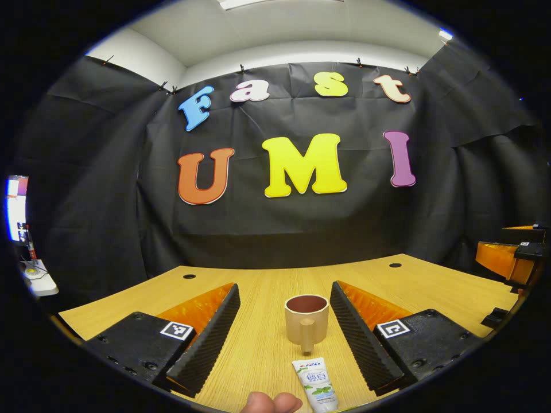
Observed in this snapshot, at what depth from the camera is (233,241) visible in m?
0.759

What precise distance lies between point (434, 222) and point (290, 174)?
712 millimetres

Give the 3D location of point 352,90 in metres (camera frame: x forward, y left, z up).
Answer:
(0.734, -0.396, 0.716)

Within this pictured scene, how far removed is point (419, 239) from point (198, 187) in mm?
1052

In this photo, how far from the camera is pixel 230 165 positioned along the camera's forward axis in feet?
2.532

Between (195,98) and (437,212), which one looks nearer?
(437,212)

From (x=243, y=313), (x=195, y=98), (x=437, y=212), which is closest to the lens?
(x=243, y=313)

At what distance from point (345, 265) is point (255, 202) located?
470 mm

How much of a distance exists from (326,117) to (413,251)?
2.688 feet

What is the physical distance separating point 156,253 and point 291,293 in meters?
0.723

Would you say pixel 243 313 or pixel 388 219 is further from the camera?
pixel 388 219

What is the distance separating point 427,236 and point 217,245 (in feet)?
3.142

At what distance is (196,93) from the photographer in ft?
2.672

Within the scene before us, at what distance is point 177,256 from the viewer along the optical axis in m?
0.779

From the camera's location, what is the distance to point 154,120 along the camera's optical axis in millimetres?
758

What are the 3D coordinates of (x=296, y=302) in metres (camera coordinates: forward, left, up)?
(0.286, -0.035, -0.196)

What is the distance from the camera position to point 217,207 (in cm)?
76.7

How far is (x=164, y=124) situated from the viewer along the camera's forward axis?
0.787 metres

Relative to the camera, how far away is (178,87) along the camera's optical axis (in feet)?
2.708

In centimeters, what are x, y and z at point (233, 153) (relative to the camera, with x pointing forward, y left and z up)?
(77.5, 19.1, 26.9)

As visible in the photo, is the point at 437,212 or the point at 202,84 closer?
the point at 437,212

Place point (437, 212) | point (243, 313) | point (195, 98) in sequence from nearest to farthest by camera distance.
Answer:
point (243, 313) → point (437, 212) → point (195, 98)

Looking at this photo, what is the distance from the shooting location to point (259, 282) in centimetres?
55.9
